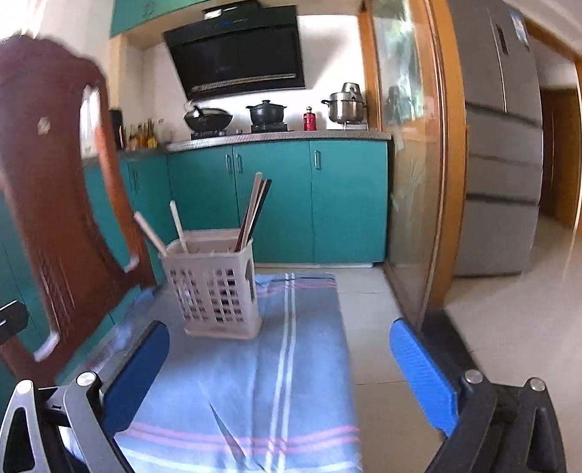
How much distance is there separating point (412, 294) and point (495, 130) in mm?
1035

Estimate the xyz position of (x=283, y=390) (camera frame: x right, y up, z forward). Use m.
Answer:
(-0.008, -0.202, 0.306)

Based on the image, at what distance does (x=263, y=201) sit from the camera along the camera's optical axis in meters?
0.414

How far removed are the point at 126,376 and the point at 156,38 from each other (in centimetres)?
244.9

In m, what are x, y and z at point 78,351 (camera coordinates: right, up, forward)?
(-0.333, -0.178, 0.287)

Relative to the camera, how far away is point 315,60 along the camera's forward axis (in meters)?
1.645

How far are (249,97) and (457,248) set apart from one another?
5.442 feet

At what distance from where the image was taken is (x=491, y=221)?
1208mm

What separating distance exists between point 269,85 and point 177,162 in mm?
852

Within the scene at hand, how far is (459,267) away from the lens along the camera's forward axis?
52.19 inches

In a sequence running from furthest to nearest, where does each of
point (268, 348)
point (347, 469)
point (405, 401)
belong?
point (405, 401) → point (268, 348) → point (347, 469)

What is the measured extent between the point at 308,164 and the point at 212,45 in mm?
1084

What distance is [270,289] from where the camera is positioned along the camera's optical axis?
547mm

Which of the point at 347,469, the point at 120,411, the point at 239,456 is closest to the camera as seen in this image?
the point at 120,411

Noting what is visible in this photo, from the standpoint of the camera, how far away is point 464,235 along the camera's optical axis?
1.260m

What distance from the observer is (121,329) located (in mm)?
420

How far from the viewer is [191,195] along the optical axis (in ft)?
4.944

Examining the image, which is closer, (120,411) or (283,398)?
(120,411)

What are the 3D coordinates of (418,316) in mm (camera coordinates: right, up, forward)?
(518, -318, 951)

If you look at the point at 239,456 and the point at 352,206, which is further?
the point at 352,206

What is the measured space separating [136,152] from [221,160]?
1.585 feet

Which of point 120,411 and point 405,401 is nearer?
point 120,411

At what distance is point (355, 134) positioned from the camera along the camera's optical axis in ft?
4.313
